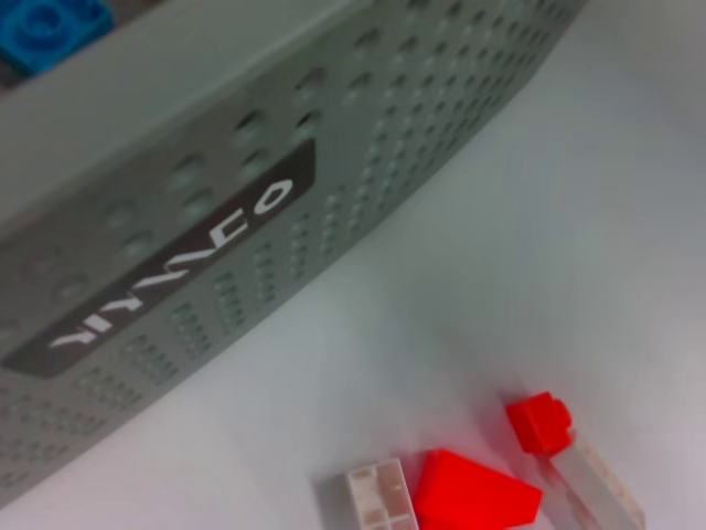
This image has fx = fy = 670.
> If a scanner swept across the photo starting from its right edge, which would it reach first, the blue block @ (x=42, y=32) or the red block @ (x=541, y=419)?
the red block
> Which vertical rule-of-thirds line is the red block @ (x=541, y=419) farther from: left or right?
left
